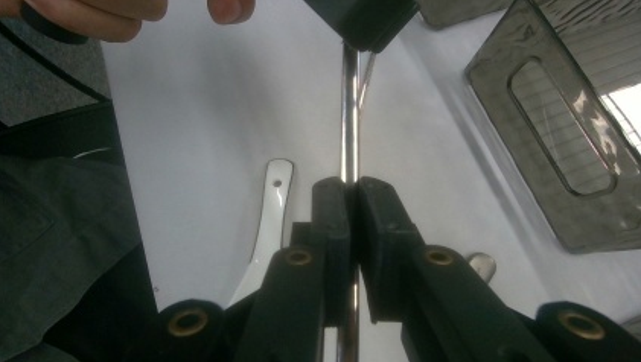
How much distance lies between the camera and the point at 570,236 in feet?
0.67

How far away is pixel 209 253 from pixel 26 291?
147 millimetres

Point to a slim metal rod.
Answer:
(349, 119)

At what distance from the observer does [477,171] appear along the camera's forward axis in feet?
0.74

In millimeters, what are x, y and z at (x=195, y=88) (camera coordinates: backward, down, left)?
(-235, -66, 89)

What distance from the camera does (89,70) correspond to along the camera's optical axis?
0.95 metres

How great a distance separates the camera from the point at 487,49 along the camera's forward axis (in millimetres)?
217

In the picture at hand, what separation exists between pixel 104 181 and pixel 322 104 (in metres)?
0.20

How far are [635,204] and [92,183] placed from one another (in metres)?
0.37

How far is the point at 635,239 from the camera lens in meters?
0.16

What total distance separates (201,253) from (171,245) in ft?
0.06

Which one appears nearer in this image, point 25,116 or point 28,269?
point 28,269

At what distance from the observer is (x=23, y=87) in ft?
3.13

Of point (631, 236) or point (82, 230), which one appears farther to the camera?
point (82, 230)

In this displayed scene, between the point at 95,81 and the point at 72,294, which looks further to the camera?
the point at 95,81

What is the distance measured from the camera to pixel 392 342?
0.635ft

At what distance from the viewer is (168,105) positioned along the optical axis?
0.23 m

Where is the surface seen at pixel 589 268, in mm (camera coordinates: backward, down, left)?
(-211, 56, -174)
